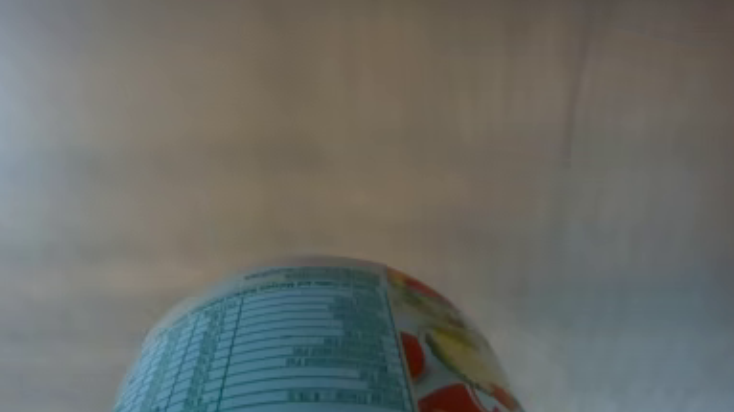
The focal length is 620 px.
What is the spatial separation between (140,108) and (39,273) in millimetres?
76

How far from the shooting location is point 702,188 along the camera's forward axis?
0.824 ft

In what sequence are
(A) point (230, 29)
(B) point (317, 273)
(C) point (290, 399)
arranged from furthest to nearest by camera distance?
(A) point (230, 29), (B) point (317, 273), (C) point (290, 399)

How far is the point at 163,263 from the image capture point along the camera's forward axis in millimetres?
235

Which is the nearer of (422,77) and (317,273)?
(317,273)

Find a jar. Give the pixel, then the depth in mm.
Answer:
(309, 407), 65 mm

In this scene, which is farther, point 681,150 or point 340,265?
point 681,150

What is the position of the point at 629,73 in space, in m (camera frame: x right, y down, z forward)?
(0.096, -0.048, 0.240)

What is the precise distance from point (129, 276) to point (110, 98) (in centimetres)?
6.8

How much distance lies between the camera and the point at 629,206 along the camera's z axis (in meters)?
0.250

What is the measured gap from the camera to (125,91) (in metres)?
0.222

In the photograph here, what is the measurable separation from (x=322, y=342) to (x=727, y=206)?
0.231 m

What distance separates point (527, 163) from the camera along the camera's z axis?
0.795 feet

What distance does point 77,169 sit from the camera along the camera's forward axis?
225mm

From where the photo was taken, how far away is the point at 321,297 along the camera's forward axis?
0.084 metres

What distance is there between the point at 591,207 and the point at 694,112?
0.168ft

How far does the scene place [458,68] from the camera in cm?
23.3

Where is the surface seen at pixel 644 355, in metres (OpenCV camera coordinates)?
(0.115, 0.062, 0.263)
